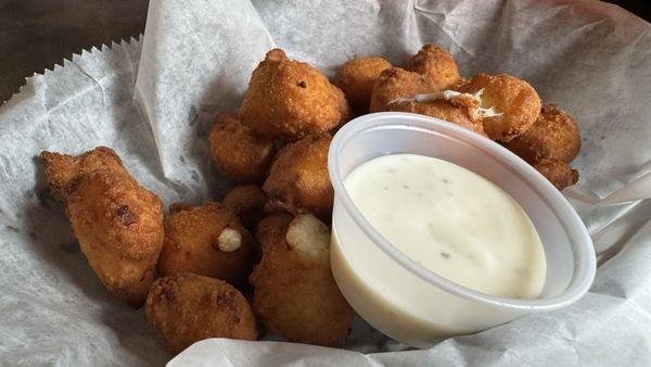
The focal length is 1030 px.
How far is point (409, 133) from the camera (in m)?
0.28
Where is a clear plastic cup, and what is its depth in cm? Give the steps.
Pixel: (417, 286)
Edge pixels: (334, 199), (590, 283)
Span in pixels = sqrt((590 - 334)^2 + (283 - 199)^2) = 269 px
True span ≈ 6.6 cm
Depth = focal length * true span / span in pixels = 1030 * 6.6 / 269 = 25.3 cm
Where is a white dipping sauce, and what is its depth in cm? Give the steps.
Pixel: (450, 224)
Edge pixels: (355, 169), (544, 276)
Span in pixels = sqrt((544 - 355)^2 + (276 - 169)^2) = 217 px
True span ≈ 5.4 cm
Depth = focal length * true span / span in pixels = 1030 * 5.4 / 217 = 25.6 cm
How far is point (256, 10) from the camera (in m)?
0.33
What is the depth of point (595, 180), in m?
0.31
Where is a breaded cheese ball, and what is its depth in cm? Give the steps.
Pixel: (110, 218)
Edge pixels: (76, 156), (145, 296)
Span in pixels = sqrt((145 - 76)^2 + (296 - 156)^2) = 156 px
True span ≈ 3.9 cm
Depth = focal length * true span / span in pixels = 1030 * 3.9 / 156 = 25.8 cm
